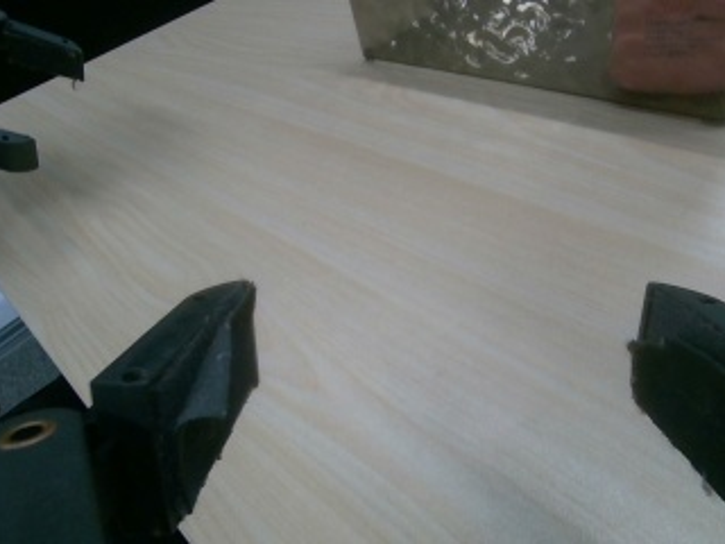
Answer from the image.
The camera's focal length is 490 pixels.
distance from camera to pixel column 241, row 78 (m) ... 0.41
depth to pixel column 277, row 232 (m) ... 0.26
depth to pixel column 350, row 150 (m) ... 0.30
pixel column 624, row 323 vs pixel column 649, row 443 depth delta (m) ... 0.03
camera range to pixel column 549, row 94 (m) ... 0.29
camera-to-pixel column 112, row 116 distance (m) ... 0.41
